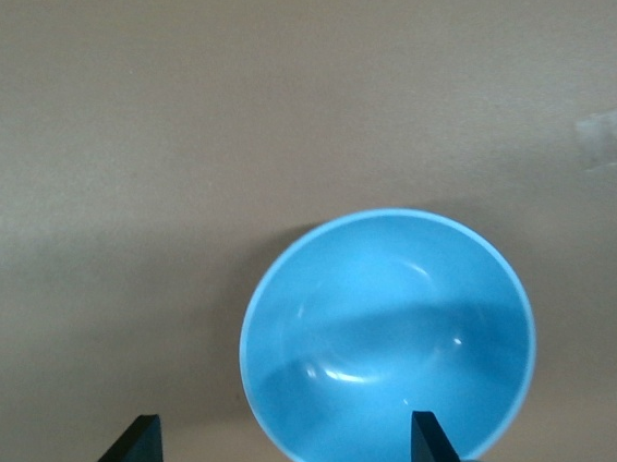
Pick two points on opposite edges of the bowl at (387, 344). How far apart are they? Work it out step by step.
True span ≈ 13.3 cm
Edges: (251, 407), (522, 287)
Apparent span = √((522 − 251)² + (407 − 287)²) = 296 px
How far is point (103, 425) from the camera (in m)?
0.251
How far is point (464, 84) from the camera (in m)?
0.226
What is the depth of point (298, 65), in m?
0.222
